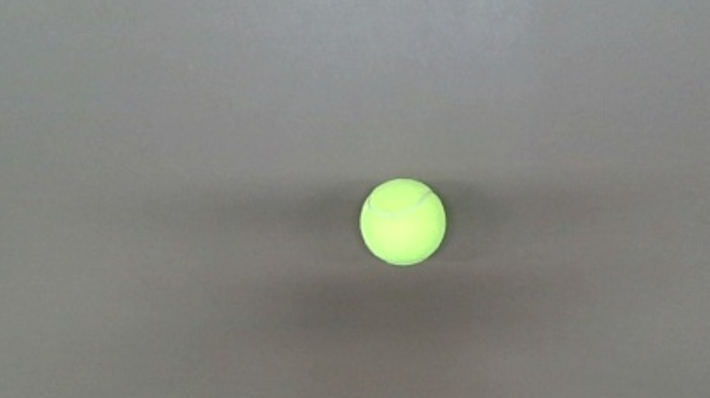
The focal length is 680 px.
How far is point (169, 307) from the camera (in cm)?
56.3
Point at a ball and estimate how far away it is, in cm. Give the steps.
Location: (405, 221)
Edges: (360, 222), (447, 222)
Span in pixels = 447 - 360 = 87 px
Physical span ~ 6.4 cm
Depth = focal length * physical span / span in pixels = 680 * 6.4 / 87 = 50.0 cm
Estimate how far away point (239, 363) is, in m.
0.570
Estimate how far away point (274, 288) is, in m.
0.558
